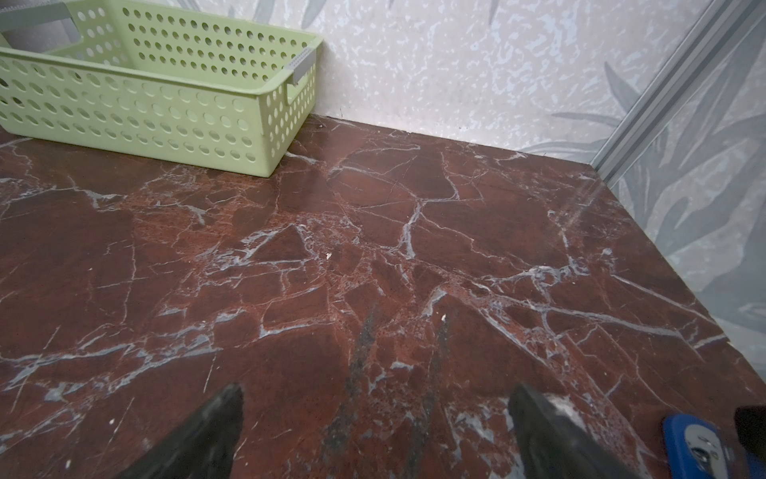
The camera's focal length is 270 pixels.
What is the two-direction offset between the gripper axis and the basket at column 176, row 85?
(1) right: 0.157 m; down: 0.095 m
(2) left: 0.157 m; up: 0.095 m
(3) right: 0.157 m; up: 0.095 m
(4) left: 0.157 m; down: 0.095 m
(2) left: 0.157 m; up: 0.095 m
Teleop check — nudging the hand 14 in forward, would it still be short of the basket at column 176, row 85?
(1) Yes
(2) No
(2) No
